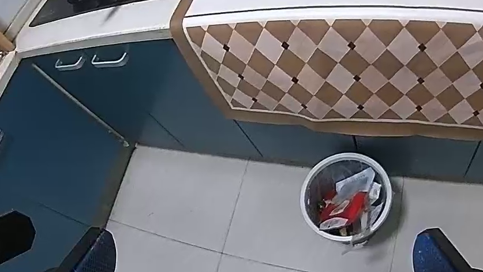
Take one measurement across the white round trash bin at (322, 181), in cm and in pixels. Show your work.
Physical span ~ 27.8 cm
Edges: (326, 238), (367, 156)
Apparent span = sqrt((367 - 326)**2 + (238 - 156)**2) = 92 px
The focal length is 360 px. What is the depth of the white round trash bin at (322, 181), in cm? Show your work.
Depth = focal length * physical span / apparent span = 360 * 27.8 / 92 = 108.8 cm
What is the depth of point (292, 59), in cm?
69.5
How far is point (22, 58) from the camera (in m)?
0.968
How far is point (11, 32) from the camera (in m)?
0.996
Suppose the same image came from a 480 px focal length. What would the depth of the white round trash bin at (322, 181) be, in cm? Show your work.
Depth = focal length * physical span / apparent span = 480 * 27.8 / 92 = 145.0 cm
